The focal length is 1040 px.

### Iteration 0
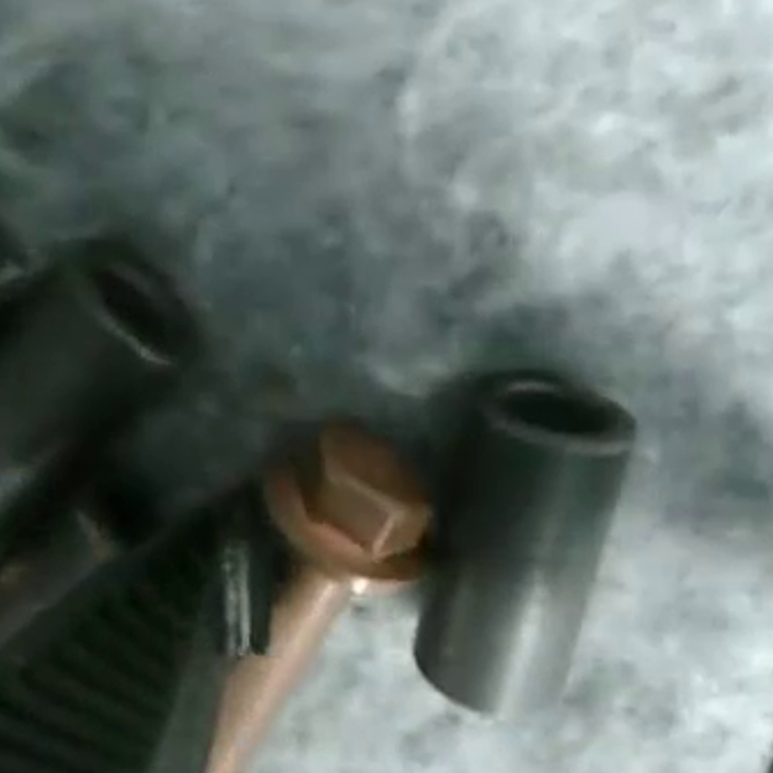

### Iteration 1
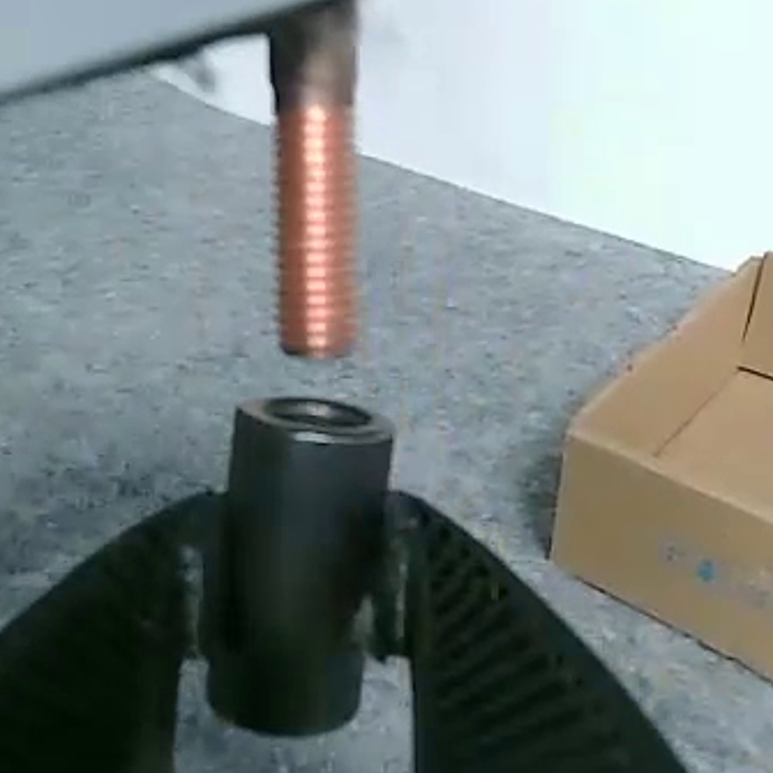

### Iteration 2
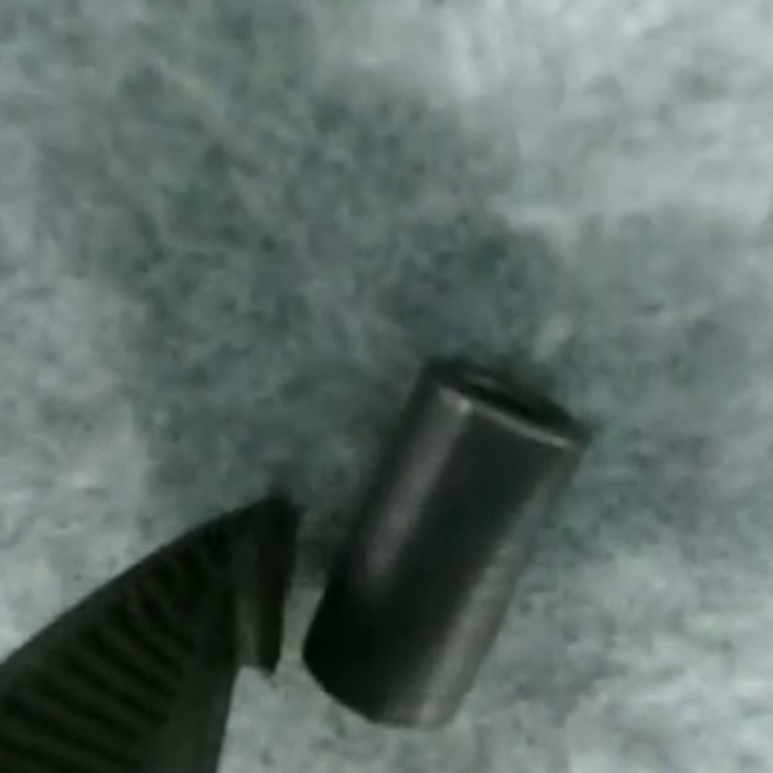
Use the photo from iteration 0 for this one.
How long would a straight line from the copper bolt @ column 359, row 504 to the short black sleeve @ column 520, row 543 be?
17 millimeters.
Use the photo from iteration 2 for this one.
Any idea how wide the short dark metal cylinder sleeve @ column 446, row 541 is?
18 millimeters.
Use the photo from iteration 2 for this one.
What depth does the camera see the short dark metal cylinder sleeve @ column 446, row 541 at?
103 millimeters.
